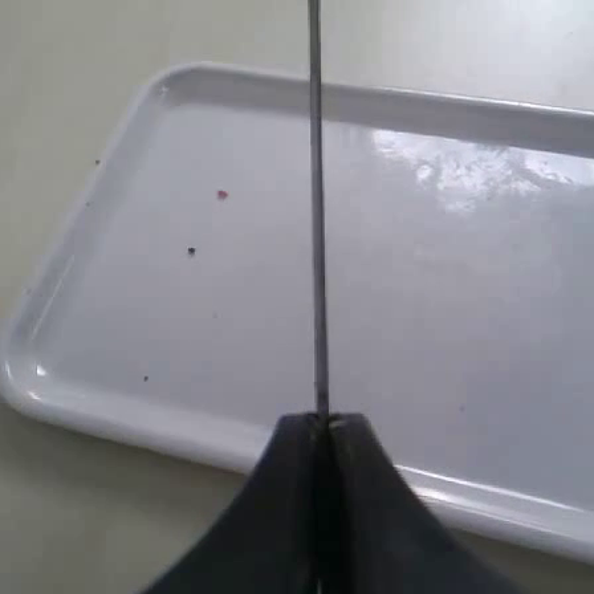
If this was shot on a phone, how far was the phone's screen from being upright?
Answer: about 58°
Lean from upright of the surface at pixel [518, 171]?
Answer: about 89°
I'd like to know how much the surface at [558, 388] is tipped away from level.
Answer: about 0°
